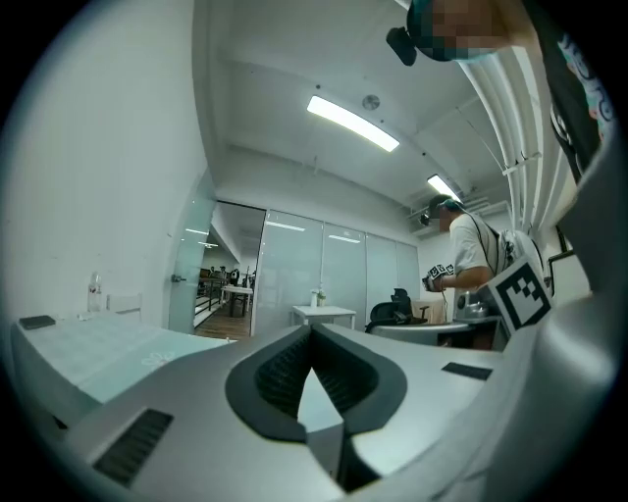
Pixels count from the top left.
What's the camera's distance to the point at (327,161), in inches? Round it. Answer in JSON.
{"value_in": 101}
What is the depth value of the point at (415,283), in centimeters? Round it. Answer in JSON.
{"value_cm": 372}
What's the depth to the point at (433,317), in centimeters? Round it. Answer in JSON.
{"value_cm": 296}
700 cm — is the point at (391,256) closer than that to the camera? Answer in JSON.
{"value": true}
